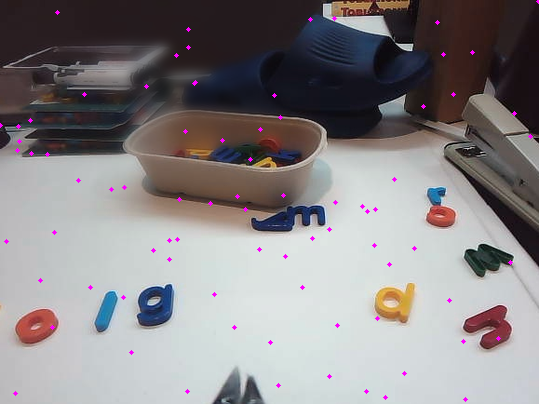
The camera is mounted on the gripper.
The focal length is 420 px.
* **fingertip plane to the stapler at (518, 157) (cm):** 27.4
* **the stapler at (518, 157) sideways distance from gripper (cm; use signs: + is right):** +20.2
